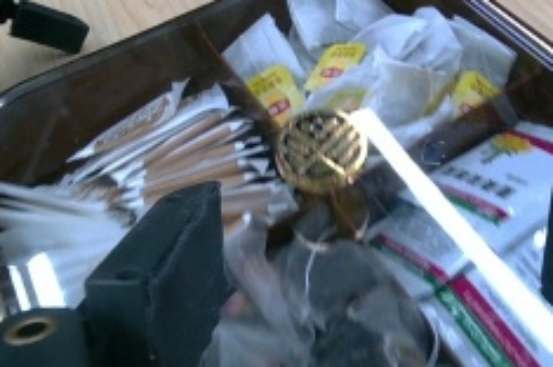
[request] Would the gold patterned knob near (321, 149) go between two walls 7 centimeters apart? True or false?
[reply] True
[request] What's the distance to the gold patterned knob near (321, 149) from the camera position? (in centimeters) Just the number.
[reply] 18
